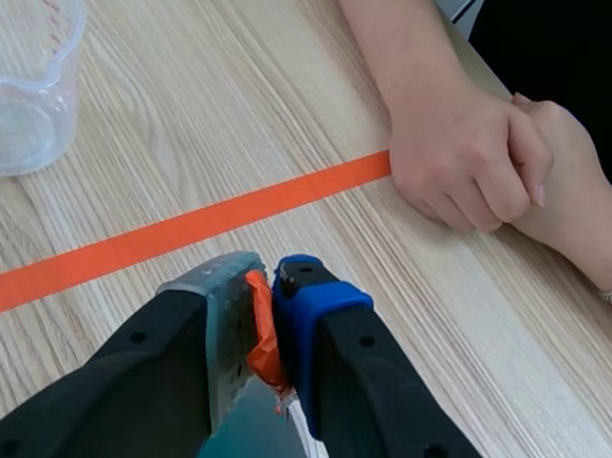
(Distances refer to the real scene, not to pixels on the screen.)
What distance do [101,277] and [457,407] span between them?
8.43 inches

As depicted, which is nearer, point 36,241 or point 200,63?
point 36,241

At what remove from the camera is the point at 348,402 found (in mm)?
84

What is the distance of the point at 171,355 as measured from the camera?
0.290 feet

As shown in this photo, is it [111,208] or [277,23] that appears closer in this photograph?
[111,208]

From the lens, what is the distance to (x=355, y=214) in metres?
0.374

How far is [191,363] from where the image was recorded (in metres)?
0.097

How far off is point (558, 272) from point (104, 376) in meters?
0.389

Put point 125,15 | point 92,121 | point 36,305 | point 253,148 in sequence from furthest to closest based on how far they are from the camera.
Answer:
point 125,15
point 253,148
point 92,121
point 36,305

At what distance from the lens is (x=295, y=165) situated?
1.250ft

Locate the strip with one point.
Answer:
[252,454]

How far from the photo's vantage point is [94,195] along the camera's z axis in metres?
0.326

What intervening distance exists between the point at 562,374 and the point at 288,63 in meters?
0.293

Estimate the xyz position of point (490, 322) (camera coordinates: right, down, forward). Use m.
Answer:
(0.121, 0.061, 0.362)

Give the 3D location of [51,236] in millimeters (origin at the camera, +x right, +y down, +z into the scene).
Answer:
(-137, 4, 306)

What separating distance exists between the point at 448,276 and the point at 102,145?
233 millimetres

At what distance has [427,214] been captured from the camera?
0.393 m

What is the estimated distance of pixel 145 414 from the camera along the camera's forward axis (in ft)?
0.269
